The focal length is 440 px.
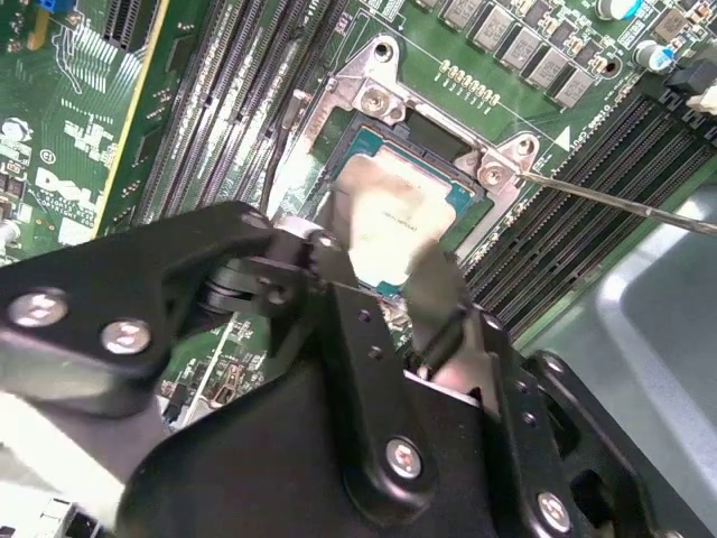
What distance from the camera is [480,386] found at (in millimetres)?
96

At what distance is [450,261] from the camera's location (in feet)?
0.476

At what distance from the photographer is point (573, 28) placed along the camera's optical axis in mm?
129

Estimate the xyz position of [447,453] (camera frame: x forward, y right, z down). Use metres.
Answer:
(0.076, 0.016, 0.032)

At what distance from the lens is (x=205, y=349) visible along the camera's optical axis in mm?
205

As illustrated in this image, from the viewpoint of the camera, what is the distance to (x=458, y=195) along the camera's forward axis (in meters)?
0.154

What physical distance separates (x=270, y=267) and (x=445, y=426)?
0.160ft

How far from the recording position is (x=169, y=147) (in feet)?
0.488

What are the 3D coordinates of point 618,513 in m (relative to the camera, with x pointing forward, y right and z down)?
(0.085, 0.051, 0.048)

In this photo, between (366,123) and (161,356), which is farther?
(366,123)

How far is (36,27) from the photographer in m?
0.123

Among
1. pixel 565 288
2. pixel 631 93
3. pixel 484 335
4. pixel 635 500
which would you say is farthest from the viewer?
pixel 565 288

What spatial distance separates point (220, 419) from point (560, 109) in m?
0.137

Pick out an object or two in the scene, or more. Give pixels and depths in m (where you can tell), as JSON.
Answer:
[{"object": "open socket", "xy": [387, 107], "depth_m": 0.137}, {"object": "cpu", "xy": [392, 214], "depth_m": 0.155}, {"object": "thin lever wire", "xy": [625, 204]}]

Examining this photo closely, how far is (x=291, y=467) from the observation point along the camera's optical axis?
2.38 inches

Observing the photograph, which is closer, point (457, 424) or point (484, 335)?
point (457, 424)

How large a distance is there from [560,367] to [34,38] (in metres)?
0.170

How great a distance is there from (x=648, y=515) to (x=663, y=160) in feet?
0.380
